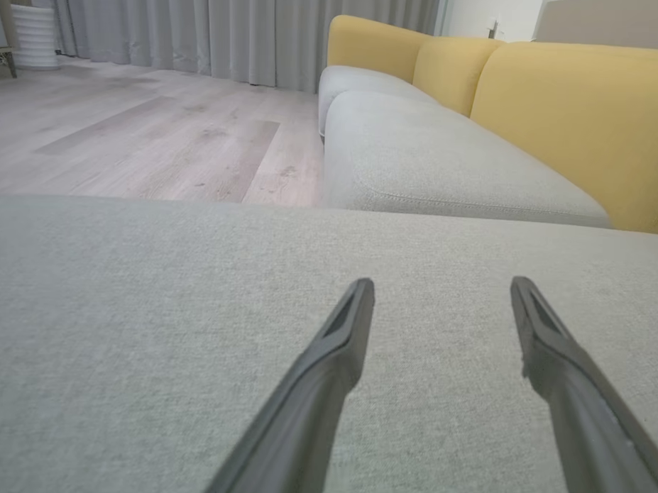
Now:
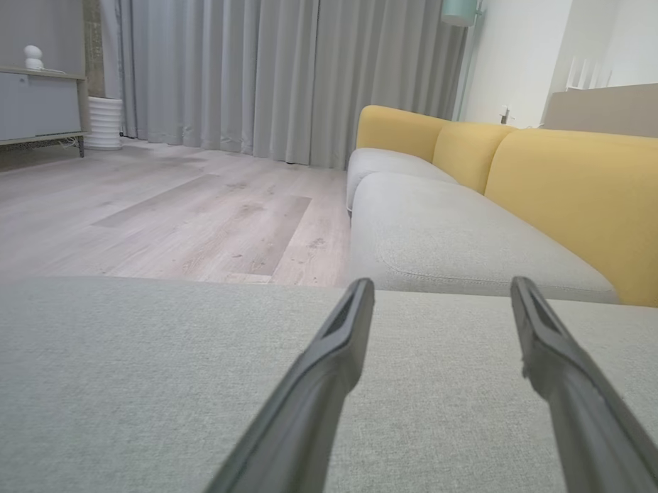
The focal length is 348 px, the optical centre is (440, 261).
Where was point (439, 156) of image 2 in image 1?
[420, 75]
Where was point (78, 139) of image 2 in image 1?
[7, 56]
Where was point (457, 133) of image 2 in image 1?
[439, 49]
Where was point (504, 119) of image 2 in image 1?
[492, 33]
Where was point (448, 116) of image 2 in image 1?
[430, 30]
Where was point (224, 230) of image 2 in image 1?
[183, 157]
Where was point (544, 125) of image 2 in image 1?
[537, 38]
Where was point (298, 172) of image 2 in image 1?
[263, 94]
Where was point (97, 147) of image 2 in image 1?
[31, 66]
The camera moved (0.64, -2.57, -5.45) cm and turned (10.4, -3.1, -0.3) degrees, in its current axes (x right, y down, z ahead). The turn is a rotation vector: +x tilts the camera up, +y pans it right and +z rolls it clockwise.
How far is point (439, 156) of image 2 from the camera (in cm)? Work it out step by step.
Match in image 1: (420, 75)
Lens distortion: small
Without the rotation = (420, 75) rotated by (-10.4, 3.1, 0.3) degrees = (440, 150)
Shift in y = 150 − 156 = -6 px, too small to triangulate
Estimated depth ≈ 255.9 cm
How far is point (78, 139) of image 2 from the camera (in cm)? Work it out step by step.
Match in image 1: (7, 56)
Lens distortion: too large to triangulate
Estimated depth ≈ 205.8 cm
